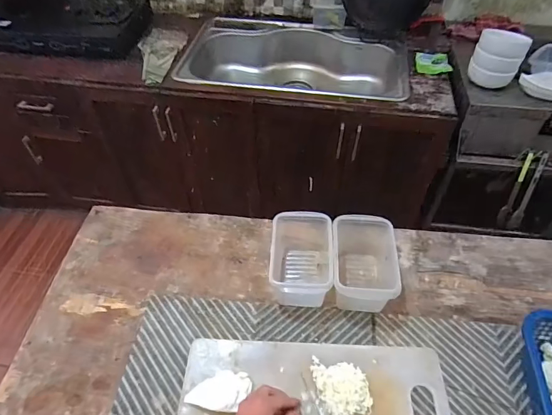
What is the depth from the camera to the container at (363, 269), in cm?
67.2
